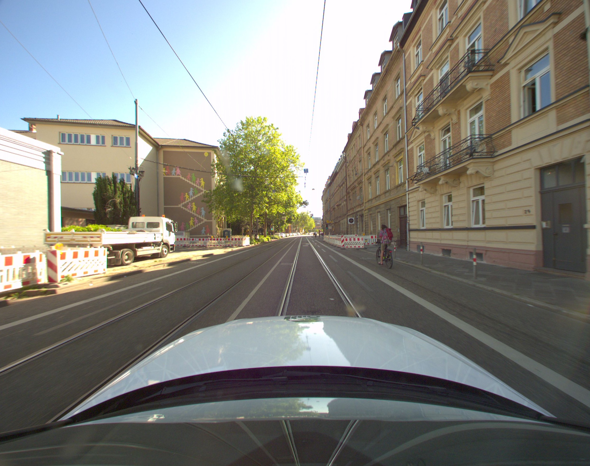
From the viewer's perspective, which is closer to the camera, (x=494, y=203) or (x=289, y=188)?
(x=494, y=203)

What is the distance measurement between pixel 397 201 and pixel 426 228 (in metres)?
4.85

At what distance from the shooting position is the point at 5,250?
8.98 m

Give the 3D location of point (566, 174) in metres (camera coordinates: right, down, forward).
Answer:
(8.82, -1.87, 7.27)

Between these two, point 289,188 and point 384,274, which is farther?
point 289,188

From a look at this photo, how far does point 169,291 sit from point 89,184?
93.1 feet

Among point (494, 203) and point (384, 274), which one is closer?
point (384, 274)

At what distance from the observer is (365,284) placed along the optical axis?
20.3 ft

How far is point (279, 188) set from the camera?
30.3 metres

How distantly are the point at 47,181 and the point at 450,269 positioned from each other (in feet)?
60.2

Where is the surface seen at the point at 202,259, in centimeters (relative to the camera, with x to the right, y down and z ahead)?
(-604, 170, 1379)

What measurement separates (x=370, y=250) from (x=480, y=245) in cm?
783

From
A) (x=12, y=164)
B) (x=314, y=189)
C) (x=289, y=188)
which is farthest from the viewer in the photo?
(x=314, y=189)

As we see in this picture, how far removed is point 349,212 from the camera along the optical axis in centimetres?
3659

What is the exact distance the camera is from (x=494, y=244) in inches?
349

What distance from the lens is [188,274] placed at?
8.25 meters

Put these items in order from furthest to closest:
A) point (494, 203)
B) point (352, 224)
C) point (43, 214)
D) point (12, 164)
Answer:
point (352, 224) > point (43, 214) > point (12, 164) > point (494, 203)

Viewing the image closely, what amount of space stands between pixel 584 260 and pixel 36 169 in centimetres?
2075

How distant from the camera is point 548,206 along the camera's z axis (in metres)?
7.06

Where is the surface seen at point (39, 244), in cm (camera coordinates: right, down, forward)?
(-1218, 61, 1034)

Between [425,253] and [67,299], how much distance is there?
50.3ft

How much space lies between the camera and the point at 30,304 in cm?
515

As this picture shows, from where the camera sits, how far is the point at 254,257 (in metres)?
14.0
